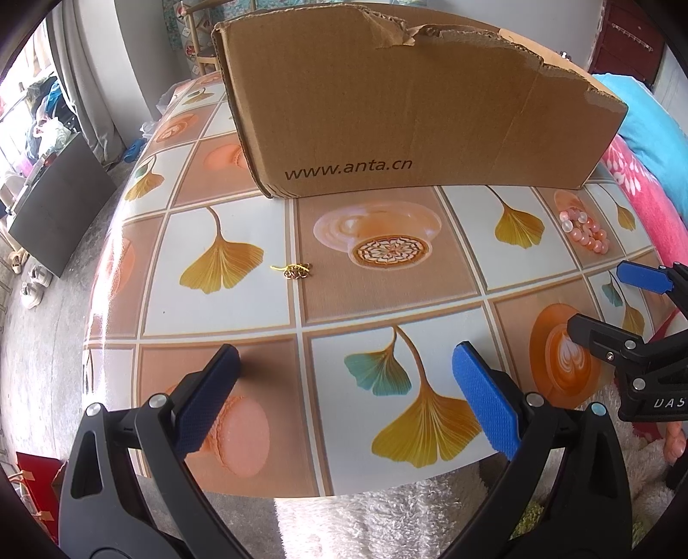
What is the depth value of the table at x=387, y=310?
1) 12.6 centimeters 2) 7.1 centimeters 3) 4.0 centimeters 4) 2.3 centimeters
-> 1)
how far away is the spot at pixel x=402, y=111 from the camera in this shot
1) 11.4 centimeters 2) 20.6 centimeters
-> 1)
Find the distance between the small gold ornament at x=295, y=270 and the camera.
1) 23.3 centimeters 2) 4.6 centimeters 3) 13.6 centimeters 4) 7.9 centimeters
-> 3)
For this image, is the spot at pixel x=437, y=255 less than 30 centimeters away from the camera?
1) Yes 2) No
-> 1)
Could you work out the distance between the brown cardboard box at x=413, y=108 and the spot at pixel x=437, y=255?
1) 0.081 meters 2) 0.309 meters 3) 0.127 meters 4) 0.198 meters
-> 1)
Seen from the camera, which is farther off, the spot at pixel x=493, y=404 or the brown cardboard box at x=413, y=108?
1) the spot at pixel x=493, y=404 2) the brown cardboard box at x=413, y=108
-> 2)
